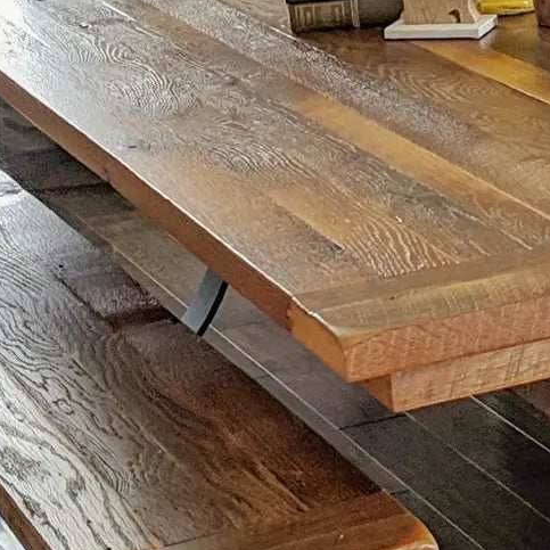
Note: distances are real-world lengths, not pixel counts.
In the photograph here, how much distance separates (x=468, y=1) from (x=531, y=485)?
2.51ft

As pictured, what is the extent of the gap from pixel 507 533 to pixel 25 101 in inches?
37.2

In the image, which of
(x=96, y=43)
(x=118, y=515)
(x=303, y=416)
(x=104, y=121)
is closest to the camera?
(x=118, y=515)

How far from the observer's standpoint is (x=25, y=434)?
1.98 m

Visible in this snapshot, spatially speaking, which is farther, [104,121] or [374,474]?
[374,474]

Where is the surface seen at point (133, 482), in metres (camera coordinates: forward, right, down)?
(1.86, -0.14, 0.21)

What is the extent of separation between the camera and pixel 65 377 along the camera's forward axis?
2.13 meters

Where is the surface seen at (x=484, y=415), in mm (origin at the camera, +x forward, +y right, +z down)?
(3080, 354, 236)

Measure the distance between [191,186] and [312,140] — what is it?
7.5 inches

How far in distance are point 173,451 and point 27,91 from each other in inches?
25.4

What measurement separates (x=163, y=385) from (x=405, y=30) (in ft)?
2.16

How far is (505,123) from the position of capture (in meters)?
2.06

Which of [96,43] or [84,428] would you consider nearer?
[84,428]

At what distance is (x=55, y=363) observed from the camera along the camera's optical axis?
217 cm

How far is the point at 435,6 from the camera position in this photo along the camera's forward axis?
8.39 feet

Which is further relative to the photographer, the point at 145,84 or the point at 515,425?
the point at 515,425

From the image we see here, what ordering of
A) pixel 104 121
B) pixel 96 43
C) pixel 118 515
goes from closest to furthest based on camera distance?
pixel 118 515, pixel 104 121, pixel 96 43

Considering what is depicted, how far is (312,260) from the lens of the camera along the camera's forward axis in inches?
66.4

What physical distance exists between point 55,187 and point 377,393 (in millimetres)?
3032

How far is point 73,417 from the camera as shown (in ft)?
6.62

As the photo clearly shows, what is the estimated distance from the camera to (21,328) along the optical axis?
2.28m

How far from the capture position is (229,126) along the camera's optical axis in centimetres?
213

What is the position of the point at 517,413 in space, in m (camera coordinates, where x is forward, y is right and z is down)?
(3.07, 0.41, 0.23)
